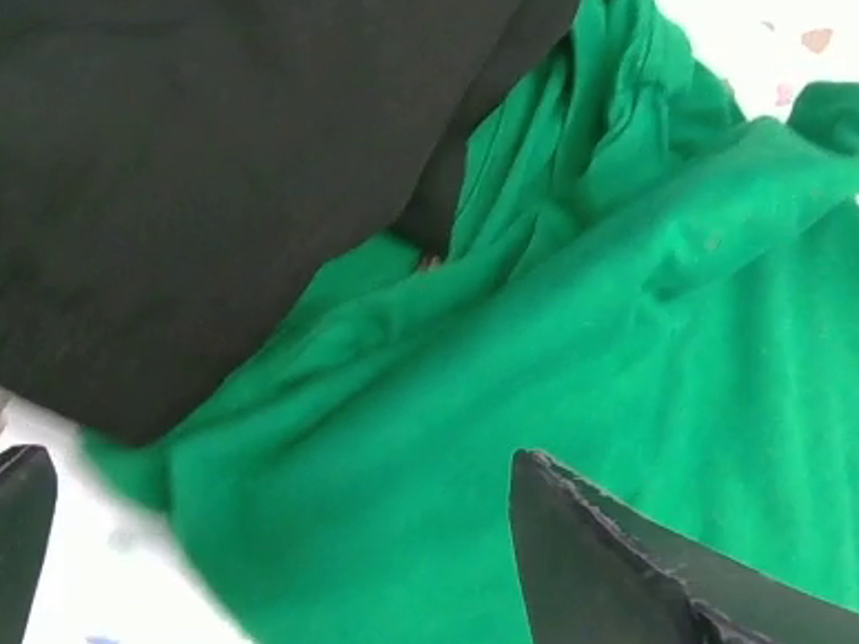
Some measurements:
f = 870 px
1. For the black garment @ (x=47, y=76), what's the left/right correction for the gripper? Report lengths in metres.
Left 0.047 meters
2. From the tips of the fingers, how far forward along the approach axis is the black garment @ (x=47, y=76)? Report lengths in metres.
0.072 meters
